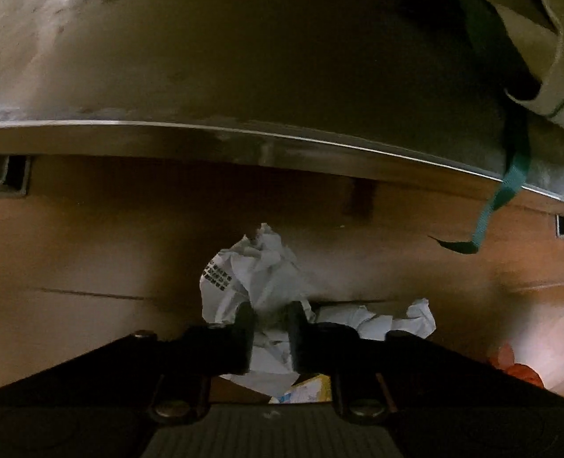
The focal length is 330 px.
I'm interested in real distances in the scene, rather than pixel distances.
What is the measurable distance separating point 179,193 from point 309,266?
93 millimetres

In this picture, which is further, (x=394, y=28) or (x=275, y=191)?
(x=275, y=191)

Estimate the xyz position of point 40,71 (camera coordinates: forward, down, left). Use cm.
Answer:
(7.4, -4.9, 7.4)

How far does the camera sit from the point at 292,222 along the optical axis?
20.9 centimetres

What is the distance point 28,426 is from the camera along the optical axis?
4.1 centimetres

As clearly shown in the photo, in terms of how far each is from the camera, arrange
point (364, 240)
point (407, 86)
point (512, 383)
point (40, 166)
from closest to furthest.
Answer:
point (512, 383) → point (407, 86) → point (40, 166) → point (364, 240)

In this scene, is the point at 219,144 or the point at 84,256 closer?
the point at 219,144

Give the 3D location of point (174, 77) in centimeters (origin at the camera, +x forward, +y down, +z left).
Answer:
(8.7, -4.5, 3.1)

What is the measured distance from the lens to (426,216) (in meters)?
0.24

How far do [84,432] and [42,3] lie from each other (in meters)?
0.13

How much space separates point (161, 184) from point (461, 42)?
18.1 cm

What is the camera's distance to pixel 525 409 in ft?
0.15

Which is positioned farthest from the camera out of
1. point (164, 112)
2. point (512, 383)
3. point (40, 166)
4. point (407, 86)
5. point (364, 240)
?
point (364, 240)

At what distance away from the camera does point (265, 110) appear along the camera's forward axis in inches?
3.70

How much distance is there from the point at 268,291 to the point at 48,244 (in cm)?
13.8

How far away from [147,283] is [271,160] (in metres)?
0.11

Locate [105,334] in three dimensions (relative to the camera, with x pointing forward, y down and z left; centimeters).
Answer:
(16.9, 6.2, 10.4)

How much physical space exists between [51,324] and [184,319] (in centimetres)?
8.6

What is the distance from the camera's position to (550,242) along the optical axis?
30.3 centimetres

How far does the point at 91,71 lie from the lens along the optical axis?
0.261 ft

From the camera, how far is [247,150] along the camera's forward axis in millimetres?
106

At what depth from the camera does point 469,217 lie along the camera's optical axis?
0.843 feet

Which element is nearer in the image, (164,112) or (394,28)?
(164,112)
